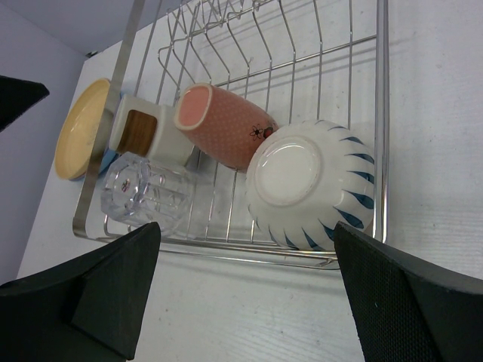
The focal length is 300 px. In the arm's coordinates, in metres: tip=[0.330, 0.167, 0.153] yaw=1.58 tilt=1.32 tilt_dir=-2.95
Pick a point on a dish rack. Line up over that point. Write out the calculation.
Dish rack: pixel (307, 59)
Where the gripper would land: (311, 245)
Offset right in the picture ≈ -0.011 m
Offset up in the picture ≈ 0.220 m
Picture right, in the arm's axes = (cos(yaw), sin(yaw)) = (cos(1.58), sin(1.58)) = (-0.009, 1.000)
Picture up, in the arm's axes = (-sin(yaw), cos(yaw)) = (-1.000, -0.009)
Move = offset right * picture right + offset up * picture up = -0.011 * (-0.009, 1.000) + 0.220 * (-1.000, -0.009) = (-0.220, -0.013) m
Target = tip + move = (0.330, 0.167) + (-0.220, -0.013) = (0.110, 0.154) m
Length of the move = sqrt((-0.220)^2 + (-0.013)^2) = 0.220 m
Already lined up (within 0.02 m)? 0.220 >= 0.02, so no
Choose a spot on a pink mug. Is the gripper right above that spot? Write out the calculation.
Pink mug: pixel (225, 124)
Where the gripper would land: (311, 245)
Offset right in the picture ≈ -0.050 m
Offset up in the picture ≈ 0.097 m
Picture right, in the arm's axes = (cos(yaw), sin(yaw)) = (cos(1.58), sin(1.58)) = (-0.009, 1.000)
Picture up, in the arm's axes = (-sin(yaw), cos(yaw)) = (-1.000, -0.009)
Move = offset right * picture right + offset up * picture up = -0.050 * (-0.009, 1.000) + 0.097 * (-1.000, -0.009) = (-0.097, -0.051) m
Target = tip + move = (0.330, 0.167) + (-0.097, -0.051) = (0.233, 0.116) m
Length of the move = sqrt((-0.097)^2 + (-0.051)^2) = 0.110 m
Lined up (within 0.02 m)? 0.110 >= 0.02, so no
